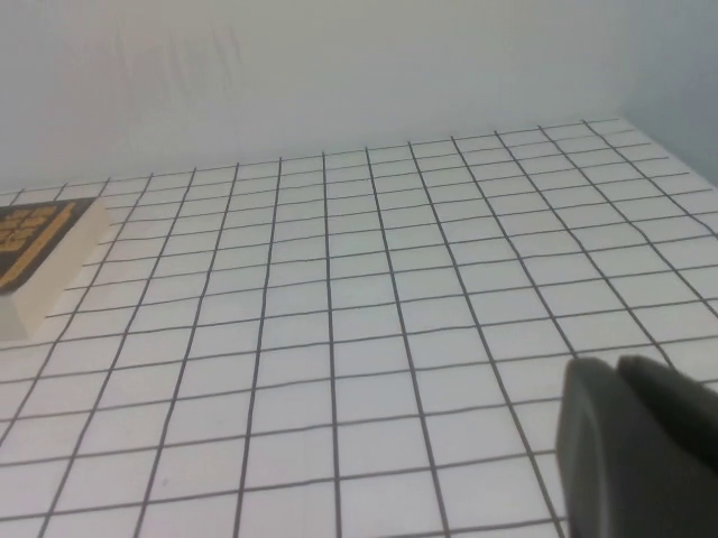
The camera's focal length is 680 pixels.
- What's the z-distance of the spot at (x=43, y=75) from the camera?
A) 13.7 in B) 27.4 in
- B)
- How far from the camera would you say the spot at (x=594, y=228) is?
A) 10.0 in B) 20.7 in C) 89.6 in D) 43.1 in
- B)
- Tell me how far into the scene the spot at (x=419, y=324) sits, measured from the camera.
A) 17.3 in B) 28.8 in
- A)
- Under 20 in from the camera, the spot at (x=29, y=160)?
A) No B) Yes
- A)
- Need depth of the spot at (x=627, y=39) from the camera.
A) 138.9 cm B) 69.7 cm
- B)
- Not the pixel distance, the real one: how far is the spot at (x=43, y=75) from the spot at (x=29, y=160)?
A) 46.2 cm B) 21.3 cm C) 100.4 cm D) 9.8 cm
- D)
